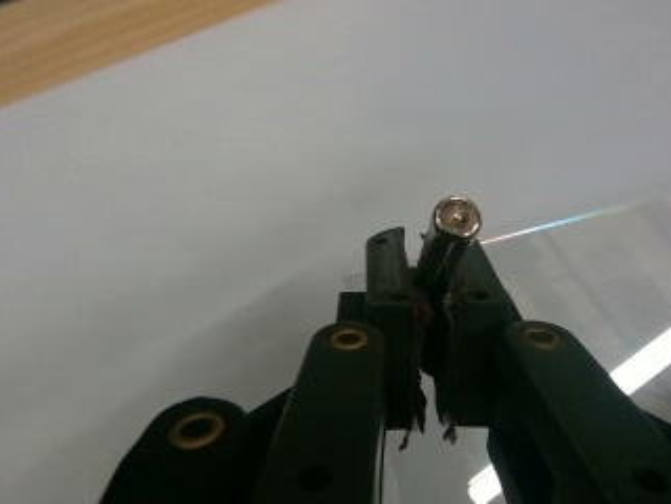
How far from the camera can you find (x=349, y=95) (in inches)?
7.57

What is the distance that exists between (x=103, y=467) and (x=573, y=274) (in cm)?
16.1

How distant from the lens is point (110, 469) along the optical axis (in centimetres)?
13.1

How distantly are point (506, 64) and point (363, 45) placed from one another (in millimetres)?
66

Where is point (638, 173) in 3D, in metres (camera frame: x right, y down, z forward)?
(0.125, -0.032, 0.176)

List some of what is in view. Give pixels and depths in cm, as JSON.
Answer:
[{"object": "short metal pin", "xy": [453, 225], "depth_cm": 7.5}]

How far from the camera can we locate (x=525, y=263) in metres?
0.158

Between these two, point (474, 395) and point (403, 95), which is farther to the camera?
point (403, 95)

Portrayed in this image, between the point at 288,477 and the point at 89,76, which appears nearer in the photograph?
the point at 288,477

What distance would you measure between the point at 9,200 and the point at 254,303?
0.096 metres

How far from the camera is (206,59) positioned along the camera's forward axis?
0.656ft

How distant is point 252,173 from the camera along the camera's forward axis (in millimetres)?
174

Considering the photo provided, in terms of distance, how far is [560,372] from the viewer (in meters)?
0.061

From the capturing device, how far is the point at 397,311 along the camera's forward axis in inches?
3.07

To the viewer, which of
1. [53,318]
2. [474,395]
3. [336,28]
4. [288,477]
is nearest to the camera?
[288,477]

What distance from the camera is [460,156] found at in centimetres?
17.9

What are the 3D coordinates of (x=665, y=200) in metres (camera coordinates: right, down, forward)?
(0.132, -0.021, 0.170)

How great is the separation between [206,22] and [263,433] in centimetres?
23.5
